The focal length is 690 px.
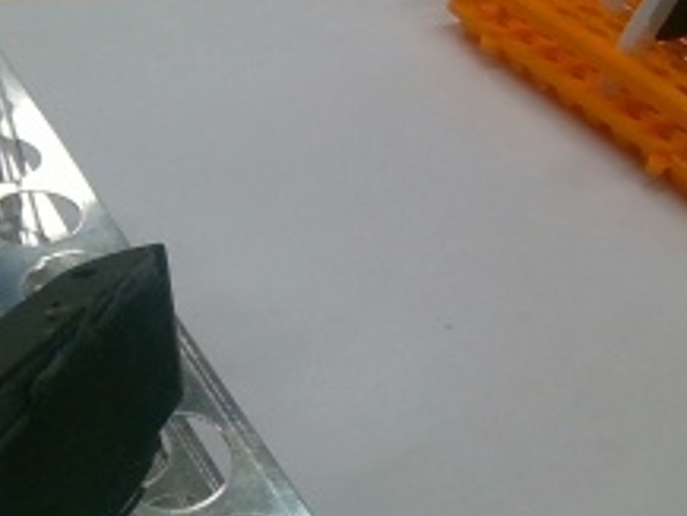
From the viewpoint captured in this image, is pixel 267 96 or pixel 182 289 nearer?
pixel 182 289

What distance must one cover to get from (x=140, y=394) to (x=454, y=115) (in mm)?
320

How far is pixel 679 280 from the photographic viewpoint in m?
0.305

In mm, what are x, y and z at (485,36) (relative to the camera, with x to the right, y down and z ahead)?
(91, -141, 428)

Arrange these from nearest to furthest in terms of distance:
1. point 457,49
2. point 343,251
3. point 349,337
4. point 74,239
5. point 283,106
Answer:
point 74,239
point 349,337
point 343,251
point 283,106
point 457,49

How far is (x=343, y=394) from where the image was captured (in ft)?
0.757

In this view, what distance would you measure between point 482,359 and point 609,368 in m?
0.053

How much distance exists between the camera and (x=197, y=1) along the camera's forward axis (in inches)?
16.54

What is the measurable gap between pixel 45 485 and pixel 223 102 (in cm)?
29.6

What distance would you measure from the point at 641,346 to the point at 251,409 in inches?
6.20

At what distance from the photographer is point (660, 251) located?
1.046 ft

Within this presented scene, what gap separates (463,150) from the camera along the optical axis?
35.4cm

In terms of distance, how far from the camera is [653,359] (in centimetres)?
26.4

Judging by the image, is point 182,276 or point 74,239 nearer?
point 74,239

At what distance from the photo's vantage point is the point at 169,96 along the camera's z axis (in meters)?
0.341

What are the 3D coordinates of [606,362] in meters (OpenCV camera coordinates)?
(0.104, 0.041, 0.259)

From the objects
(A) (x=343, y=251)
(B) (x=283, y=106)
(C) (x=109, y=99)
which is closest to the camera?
(A) (x=343, y=251)

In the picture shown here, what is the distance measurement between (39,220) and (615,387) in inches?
7.86

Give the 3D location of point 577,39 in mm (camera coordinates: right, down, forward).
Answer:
(133, -124, 375)

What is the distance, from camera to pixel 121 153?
11.98 inches

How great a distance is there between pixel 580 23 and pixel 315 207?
208mm

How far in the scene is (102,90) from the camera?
1.102 feet

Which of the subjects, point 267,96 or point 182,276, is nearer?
point 182,276
